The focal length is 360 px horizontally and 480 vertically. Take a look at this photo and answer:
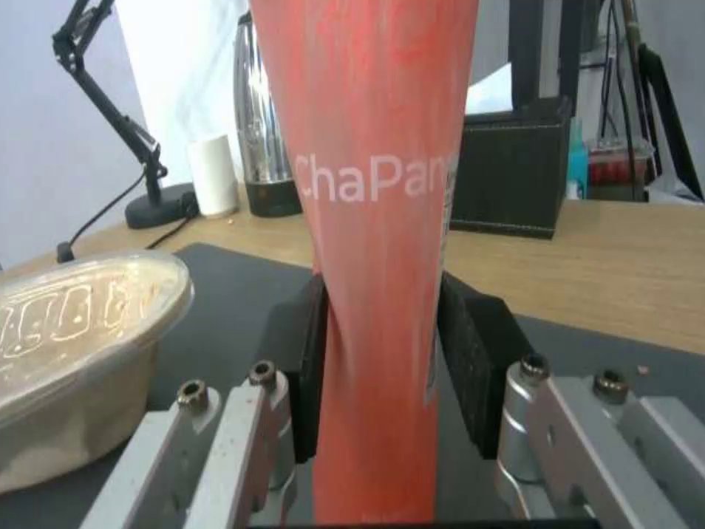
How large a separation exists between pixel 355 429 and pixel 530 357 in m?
0.05

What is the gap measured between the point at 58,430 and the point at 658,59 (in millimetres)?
2320

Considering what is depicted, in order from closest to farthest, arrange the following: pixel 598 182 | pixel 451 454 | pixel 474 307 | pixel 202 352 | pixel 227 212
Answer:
pixel 474 307 → pixel 451 454 → pixel 202 352 → pixel 227 212 → pixel 598 182

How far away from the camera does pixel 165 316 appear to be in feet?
0.66

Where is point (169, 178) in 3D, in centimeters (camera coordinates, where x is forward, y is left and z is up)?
(102.0, 52.3, 18.5)

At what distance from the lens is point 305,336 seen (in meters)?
0.09

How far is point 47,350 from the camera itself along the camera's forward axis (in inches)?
10.22

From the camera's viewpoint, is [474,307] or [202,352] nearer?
[474,307]

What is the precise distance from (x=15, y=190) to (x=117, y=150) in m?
0.23

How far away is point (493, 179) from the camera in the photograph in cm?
38.3

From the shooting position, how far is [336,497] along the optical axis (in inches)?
4.82

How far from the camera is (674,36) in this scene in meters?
2.13

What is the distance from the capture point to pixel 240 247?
1.595ft

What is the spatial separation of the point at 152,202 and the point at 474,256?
1.940 ft

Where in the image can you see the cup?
(374, 220)

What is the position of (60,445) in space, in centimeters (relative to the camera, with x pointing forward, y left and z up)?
(19.2, 15.8, -7.4)

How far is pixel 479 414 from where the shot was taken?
0.09 m

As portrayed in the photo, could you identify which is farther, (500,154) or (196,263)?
(196,263)
